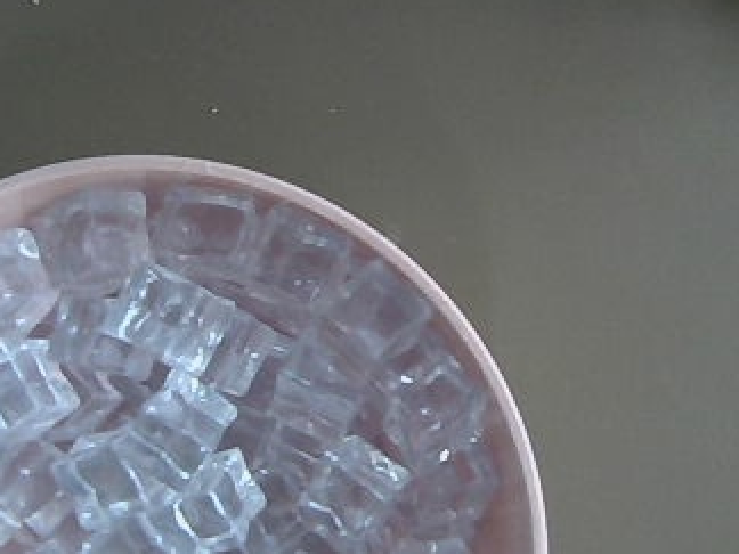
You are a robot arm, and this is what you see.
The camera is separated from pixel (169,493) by 300 mm.
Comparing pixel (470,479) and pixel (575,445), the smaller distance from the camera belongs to pixel (470,479).
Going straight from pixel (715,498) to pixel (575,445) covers 49 mm.
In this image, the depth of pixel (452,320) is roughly 256 mm.
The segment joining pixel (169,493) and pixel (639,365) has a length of 158 mm.
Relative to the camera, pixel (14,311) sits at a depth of 280 mm.
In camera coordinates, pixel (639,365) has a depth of 353 mm.
